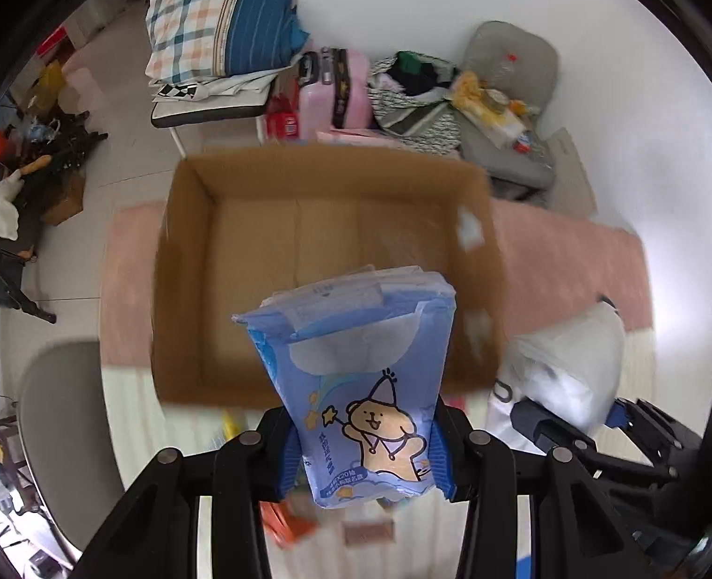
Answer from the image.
Is the blue tissue pack at column 361, row 377 located more distant from the camera compared to the pink suitcase at column 327, row 97? -> No
How far off is the open cardboard box at column 197, row 278 from whoever took this picture? Reply in plain English. -> Depth: 30.7 centimetres.
What is the depth value of the spot at pixel column 138, row 199? Reply in plain English. -> 101.9 centimetres or so.
Which of the grey chair at column 510, row 83 and the spot at pixel column 228, row 282 is at the greater distance from the camera? Reply in plain English. -> Looks like the grey chair at column 510, row 83.
